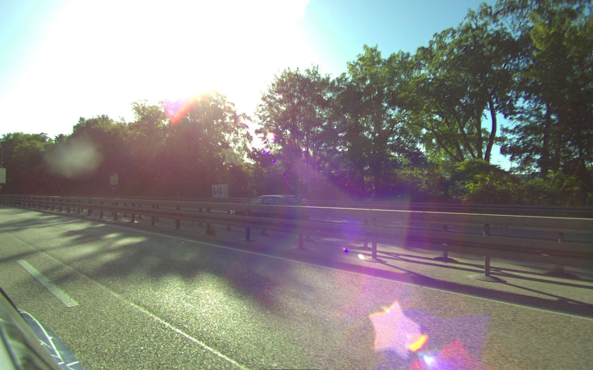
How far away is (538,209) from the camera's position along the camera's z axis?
15.3 meters

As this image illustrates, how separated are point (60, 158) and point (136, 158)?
22.1 metres

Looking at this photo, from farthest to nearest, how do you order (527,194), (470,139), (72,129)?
(72,129) → (470,139) → (527,194)

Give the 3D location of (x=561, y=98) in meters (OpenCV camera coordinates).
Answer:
(16.06, -4.96, 18.32)

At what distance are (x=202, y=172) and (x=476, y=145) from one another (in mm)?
30057

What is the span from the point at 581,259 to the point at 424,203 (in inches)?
719

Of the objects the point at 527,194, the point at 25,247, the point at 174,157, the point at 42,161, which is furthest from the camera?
the point at 42,161

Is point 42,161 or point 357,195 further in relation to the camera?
point 42,161

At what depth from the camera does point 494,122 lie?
25497 mm

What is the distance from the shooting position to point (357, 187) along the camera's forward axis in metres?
25.8

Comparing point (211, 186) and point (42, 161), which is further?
point (42, 161)

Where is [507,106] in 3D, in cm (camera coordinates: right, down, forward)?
(1564, -545, 2236)

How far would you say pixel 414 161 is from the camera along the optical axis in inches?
857

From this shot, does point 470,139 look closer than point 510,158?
No

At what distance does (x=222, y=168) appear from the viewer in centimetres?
4035

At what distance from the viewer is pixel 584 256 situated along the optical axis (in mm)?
4144

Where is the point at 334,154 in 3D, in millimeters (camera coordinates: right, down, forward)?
(4031, -2695, 29452)

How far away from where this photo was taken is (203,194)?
3618 centimetres

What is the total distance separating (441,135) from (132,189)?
4545 cm

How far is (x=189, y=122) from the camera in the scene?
3762 centimetres

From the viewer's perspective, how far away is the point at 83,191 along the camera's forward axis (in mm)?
62703

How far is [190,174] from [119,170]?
59.9ft

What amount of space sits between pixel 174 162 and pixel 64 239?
99.4ft
